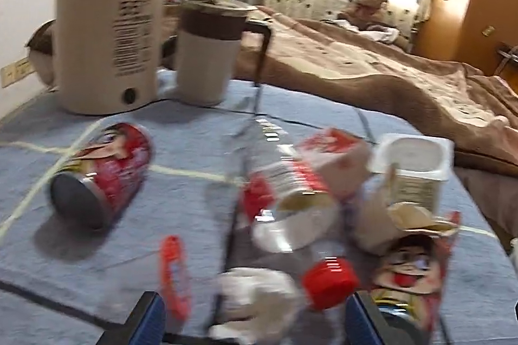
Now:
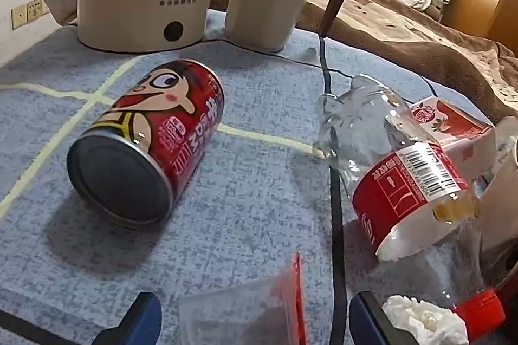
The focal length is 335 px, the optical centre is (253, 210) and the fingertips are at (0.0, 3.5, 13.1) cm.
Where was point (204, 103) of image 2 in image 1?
[131, 152]
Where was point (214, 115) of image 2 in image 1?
[142, 159]
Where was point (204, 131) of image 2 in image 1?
[134, 170]
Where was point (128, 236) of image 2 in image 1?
[85, 239]
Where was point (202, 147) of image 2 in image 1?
[136, 181]
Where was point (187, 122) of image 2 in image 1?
[119, 164]
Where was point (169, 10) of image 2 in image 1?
[124, 79]
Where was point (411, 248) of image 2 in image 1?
[294, 243]
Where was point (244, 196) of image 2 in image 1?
[164, 213]
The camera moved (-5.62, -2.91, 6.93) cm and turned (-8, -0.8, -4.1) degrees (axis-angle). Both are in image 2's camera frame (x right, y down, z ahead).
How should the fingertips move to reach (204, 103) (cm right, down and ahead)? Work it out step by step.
In image 1: (131, 152)
Lens distortion: too large to triangulate
Depth ≈ 15.4 cm
Right of the camera ≈ -2.4 cm
Down from the camera ≈ -5.2 cm
Offset = (right, down, depth) − fingertips = (-2.4, -5.2, 15.4) − (0.0, 3.5, 13.1) = (-2.4, -8.7, 2.3) cm
Is that point where the fingertips would close? no
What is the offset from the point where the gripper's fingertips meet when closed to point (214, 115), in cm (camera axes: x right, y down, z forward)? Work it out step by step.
In image 1: (142, 159)
Lens distortion: too large to triangulate
Depth ≈ 16.4 cm
Right of the camera ≈ -2.0 cm
Down from the camera ≈ -4.8 cm
Offset = (right, down, depth) − fingertips = (-2.0, -4.8, 16.4) − (0.0, 3.5, 13.1) = (-2.0, -8.3, 3.3) cm
Is that point where the fingertips would close? no
